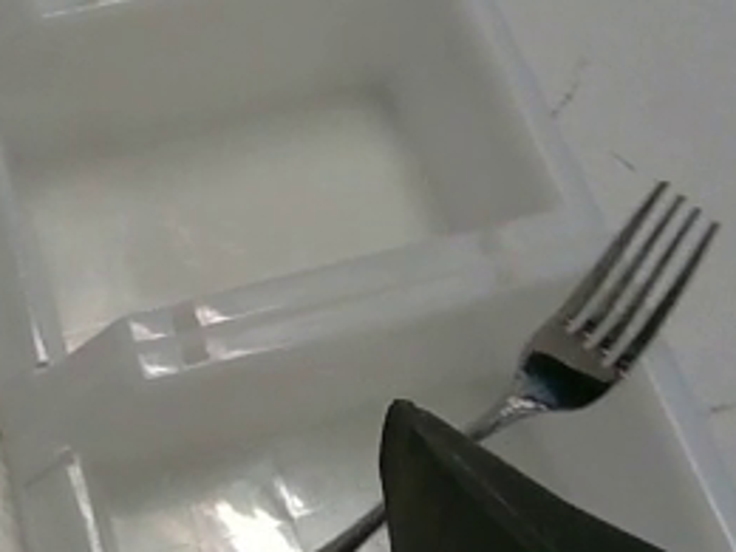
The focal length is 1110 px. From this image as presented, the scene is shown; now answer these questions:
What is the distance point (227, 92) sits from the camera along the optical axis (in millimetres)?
393

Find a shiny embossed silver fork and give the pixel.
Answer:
(496, 423)

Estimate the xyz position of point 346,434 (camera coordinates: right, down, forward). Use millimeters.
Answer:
(-8, 52, 366)

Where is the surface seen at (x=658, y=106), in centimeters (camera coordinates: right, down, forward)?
(10.8, -6.5, 45.3)

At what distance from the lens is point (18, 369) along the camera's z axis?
1.050 ft

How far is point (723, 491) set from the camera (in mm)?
300

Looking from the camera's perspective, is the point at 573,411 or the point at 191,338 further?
the point at 573,411

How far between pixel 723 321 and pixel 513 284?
0.132m

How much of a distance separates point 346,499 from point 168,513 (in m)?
0.057

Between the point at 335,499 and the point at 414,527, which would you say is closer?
the point at 414,527

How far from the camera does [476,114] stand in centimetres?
36.6

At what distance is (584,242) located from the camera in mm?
326

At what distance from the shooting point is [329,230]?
1.320ft

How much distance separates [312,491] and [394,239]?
99 mm

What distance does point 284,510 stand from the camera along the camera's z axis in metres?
0.354

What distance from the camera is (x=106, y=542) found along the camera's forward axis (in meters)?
0.303

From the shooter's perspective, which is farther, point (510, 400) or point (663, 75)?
point (663, 75)

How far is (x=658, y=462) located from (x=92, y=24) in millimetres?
206
